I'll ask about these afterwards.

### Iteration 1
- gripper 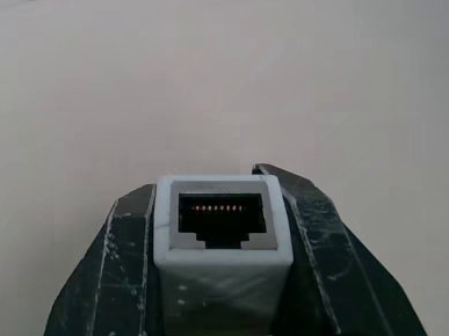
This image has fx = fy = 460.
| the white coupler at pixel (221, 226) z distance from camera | 8 cm |

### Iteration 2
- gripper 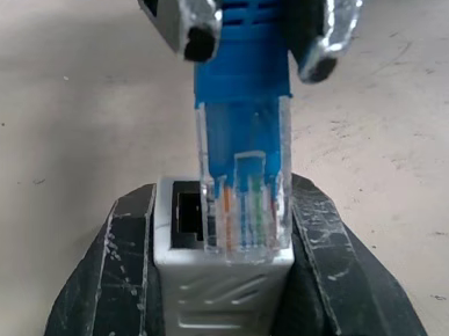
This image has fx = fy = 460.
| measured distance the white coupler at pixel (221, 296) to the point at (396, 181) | 7 cm |
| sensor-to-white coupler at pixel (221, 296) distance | 7 cm |
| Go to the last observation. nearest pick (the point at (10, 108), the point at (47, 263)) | the point at (47, 263) |

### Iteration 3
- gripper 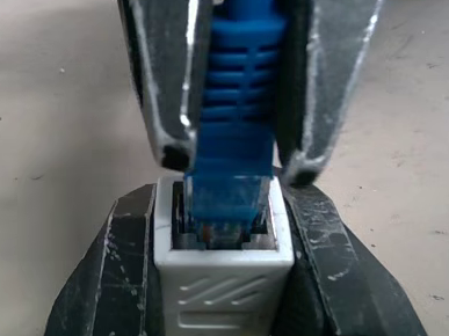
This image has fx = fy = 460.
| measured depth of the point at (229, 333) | 8 cm |
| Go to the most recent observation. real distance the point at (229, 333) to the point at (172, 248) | 2 cm |
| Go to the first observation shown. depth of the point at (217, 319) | 8 cm |
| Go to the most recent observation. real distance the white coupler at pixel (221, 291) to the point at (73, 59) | 11 cm |
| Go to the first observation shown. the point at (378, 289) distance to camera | 6 cm |
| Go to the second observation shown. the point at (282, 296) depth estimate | 7 cm |
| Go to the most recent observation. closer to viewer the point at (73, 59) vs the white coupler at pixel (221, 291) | the white coupler at pixel (221, 291) |
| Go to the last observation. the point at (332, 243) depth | 7 cm |
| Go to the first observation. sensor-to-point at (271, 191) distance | 8 cm |
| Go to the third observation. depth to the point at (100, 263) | 7 cm |
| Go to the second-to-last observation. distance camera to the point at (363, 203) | 11 cm |
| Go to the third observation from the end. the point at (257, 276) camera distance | 7 cm |
